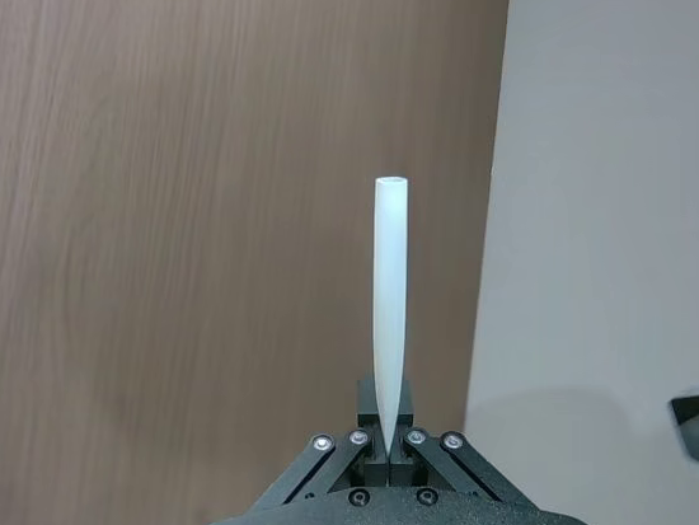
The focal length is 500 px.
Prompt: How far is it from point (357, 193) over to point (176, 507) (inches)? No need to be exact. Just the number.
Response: 13

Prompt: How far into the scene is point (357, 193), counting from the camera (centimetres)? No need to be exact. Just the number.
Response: 53

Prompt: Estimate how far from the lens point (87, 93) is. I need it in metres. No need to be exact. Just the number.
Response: 0.31

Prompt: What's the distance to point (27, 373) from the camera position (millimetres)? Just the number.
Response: 292

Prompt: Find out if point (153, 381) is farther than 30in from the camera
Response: No

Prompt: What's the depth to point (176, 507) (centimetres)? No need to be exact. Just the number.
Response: 38

